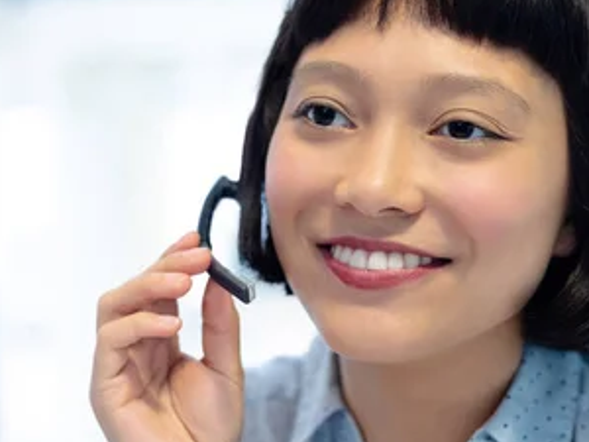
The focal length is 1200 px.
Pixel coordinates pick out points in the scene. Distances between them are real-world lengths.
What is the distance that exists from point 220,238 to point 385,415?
791 mm

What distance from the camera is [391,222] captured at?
102cm

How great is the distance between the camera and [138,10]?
8.35ft

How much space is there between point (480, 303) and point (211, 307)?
0.26 meters

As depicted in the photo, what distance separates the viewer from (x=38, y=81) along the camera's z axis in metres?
2.53

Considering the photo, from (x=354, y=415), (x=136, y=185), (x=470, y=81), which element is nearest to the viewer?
(x=470, y=81)

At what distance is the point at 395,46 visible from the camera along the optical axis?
1023 millimetres

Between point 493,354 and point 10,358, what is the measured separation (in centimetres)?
115

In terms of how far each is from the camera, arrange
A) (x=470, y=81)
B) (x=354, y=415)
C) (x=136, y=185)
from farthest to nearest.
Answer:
1. (x=136, y=185)
2. (x=354, y=415)
3. (x=470, y=81)

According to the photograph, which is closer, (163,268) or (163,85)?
(163,268)

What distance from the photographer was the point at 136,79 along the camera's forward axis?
8.49 ft

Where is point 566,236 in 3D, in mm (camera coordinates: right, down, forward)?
(258, 15, 1158)

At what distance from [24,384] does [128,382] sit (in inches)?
46.5

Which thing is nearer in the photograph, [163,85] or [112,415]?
[112,415]

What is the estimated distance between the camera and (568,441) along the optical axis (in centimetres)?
113

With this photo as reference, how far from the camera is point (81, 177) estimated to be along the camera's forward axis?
2.47 meters

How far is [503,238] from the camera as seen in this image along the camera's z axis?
3.38 ft

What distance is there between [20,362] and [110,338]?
1168 mm

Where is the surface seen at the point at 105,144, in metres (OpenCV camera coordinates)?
(-0.40, -0.16, 2.52)

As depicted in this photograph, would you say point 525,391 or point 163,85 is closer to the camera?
point 525,391

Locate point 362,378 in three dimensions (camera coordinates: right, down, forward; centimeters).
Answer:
(7, 15, 119)

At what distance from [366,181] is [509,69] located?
161 mm

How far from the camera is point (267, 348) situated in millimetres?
2480
